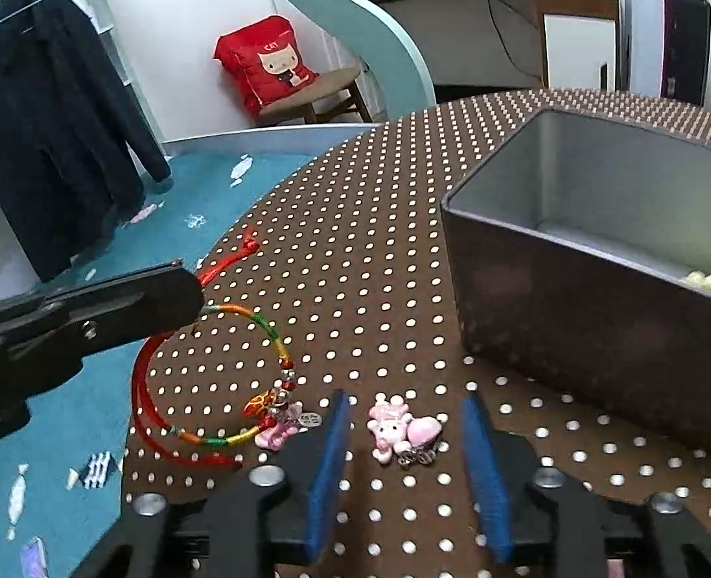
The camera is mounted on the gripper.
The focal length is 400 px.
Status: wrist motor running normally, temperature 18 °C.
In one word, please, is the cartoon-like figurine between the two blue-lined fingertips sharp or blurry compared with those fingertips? Sharp
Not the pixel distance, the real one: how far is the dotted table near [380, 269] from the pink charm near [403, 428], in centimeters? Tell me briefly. It's about 9.3 centimeters.
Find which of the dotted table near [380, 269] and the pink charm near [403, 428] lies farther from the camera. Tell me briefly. The dotted table is the farther one.
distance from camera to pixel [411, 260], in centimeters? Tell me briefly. Its depth is about 20.5 centimeters.
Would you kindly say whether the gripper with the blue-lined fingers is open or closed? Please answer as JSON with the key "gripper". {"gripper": "open"}
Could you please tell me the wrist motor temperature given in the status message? The wrist motor temperature is 18 °C.
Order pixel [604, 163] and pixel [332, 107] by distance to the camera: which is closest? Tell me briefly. Pixel [604, 163] is nearer.
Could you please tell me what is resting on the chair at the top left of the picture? It is a red cushion with a cartoon character on it.
